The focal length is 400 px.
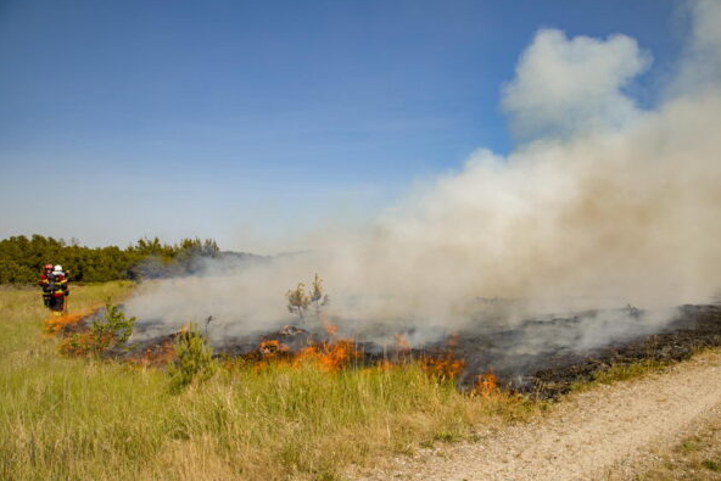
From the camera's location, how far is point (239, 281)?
34.0m

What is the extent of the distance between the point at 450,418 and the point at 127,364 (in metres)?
9.77

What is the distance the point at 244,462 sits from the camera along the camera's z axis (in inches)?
224

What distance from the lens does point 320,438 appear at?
6.40 metres

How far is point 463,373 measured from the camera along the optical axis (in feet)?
35.5

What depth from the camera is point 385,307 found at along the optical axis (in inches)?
844

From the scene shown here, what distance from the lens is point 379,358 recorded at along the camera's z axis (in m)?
12.3

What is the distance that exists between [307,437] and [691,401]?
7441 millimetres

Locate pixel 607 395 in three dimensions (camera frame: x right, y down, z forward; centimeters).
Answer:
(528, 332, 855)

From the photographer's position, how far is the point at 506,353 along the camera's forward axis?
495 inches

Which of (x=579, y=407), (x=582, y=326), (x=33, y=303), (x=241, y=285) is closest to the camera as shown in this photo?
(x=579, y=407)

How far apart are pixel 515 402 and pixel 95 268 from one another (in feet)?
138

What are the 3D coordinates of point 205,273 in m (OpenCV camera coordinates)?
(-14.64, 3.15, 38.42)

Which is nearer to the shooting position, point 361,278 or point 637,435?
point 637,435

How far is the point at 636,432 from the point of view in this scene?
21.4 ft

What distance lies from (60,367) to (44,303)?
612 inches

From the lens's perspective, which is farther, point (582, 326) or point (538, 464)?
point (582, 326)

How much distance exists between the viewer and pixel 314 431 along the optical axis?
675 cm

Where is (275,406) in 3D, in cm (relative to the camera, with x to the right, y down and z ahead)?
(-158, 311, 758)

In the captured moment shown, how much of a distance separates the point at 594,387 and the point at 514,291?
1681 cm

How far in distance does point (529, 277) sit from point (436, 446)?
23.1m

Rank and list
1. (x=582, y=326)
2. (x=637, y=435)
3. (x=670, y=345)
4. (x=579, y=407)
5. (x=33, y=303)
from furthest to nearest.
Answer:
(x=33, y=303), (x=582, y=326), (x=670, y=345), (x=579, y=407), (x=637, y=435)
